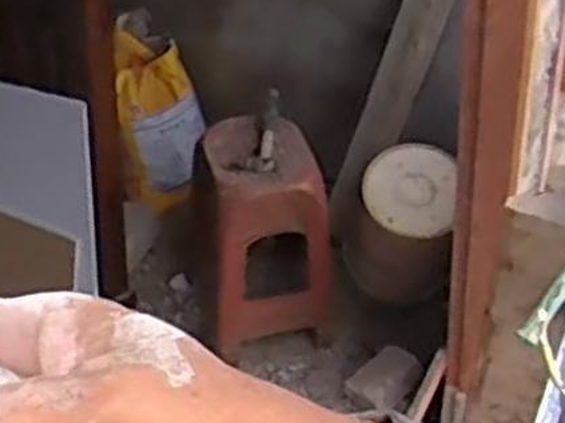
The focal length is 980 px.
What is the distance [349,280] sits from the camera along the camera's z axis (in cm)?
247.3

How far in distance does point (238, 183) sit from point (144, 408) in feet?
6.53

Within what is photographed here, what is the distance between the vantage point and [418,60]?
7.919 ft

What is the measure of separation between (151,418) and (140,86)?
2.73m

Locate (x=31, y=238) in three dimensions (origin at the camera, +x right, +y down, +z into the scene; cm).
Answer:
(-66.8, 7.4, 261.1)

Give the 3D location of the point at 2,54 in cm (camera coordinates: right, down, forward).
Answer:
(-70.8, -39.3, 252.3)

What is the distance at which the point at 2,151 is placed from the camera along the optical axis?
263.5 cm

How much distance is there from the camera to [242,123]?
2.40 metres

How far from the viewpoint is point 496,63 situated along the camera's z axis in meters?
1.58

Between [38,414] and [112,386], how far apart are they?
19mm

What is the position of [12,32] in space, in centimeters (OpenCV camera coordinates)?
(-65.8, -43.1, 244.2)

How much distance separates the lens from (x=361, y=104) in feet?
8.67

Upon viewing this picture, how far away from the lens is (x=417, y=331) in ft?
8.05

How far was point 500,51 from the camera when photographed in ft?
5.09

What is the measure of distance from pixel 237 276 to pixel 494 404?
3.026 feet

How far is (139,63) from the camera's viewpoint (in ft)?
9.40
